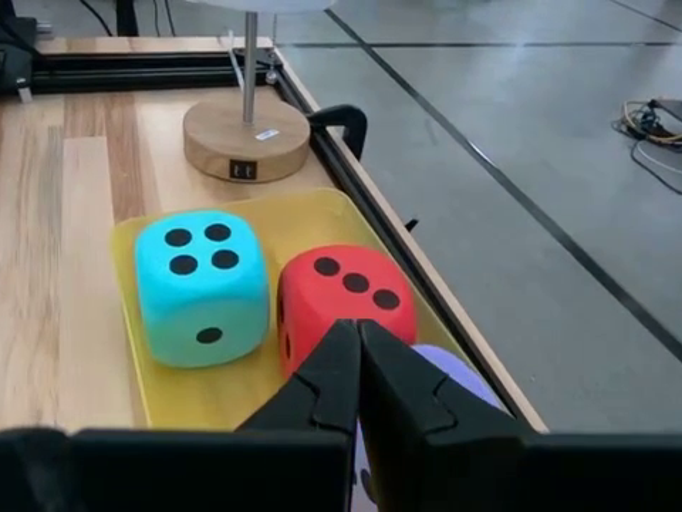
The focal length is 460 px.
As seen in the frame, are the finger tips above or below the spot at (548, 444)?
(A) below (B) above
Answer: (B)
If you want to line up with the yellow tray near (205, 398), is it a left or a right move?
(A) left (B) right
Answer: (A)
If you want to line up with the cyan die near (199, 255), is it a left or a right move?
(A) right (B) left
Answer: (B)
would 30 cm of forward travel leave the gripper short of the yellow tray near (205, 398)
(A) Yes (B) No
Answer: (B)
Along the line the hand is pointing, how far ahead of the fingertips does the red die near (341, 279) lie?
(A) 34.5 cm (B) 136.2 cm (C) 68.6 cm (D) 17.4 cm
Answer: (D)
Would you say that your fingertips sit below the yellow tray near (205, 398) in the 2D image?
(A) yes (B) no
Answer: (B)
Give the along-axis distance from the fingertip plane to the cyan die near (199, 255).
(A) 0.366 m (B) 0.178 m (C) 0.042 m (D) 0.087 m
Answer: (B)
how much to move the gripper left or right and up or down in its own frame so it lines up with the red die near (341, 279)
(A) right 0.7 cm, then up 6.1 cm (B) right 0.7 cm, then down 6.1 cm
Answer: (B)
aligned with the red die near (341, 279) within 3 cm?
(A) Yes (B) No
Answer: (B)
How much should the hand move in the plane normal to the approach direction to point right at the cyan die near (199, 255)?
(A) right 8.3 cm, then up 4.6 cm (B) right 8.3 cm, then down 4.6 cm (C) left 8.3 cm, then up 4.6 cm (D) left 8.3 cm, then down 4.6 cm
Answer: (D)
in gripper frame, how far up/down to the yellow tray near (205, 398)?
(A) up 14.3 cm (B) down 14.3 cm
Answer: (B)
